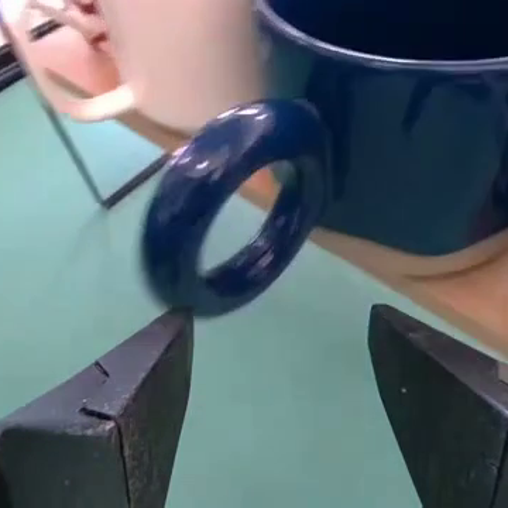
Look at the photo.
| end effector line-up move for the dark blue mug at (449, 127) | right by 3.6 cm / up by 4.6 cm |
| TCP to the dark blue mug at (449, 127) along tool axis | 1.3 cm |
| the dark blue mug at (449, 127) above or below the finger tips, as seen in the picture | above |
